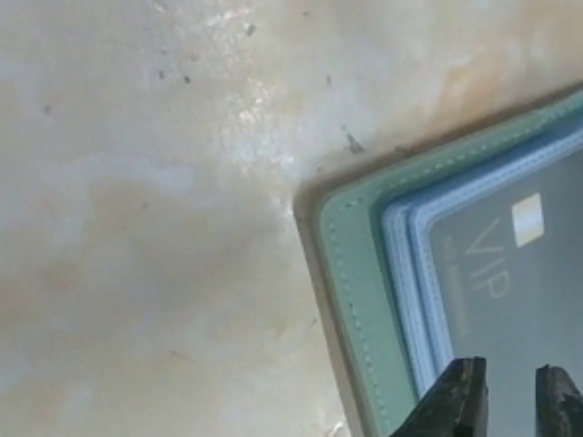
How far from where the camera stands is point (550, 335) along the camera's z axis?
0.20m

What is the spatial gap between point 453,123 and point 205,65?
0.06m

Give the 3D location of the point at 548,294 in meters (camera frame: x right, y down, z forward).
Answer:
(0.061, 0.018, 0.196)

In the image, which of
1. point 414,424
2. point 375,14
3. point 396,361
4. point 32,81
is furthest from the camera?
point 396,361

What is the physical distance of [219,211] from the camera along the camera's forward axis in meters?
0.17

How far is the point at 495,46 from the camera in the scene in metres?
0.18

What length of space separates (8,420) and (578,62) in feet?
0.46

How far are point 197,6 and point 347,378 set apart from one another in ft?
0.28

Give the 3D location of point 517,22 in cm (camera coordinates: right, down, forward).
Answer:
(4.9, -4.3, 18.4)

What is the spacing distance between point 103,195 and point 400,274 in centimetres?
6.0

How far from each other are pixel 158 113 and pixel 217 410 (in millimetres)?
61

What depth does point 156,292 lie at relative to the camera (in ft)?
0.54

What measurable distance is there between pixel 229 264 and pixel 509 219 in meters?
0.06

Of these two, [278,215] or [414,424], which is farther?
[278,215]

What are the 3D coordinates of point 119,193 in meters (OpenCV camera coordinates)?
(-0.028, -0.004, 0.157)

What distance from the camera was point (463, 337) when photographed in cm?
18.8

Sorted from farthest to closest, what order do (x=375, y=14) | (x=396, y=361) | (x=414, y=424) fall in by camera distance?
(x=396, y=361) → (x=375, y=14) → (x=414, y=424)

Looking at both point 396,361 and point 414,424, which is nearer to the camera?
point 414,424

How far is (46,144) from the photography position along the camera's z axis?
5.90 inches

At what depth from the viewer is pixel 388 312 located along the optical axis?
0.609 ft

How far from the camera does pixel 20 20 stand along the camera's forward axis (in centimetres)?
14.3

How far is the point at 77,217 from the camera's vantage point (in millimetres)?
155
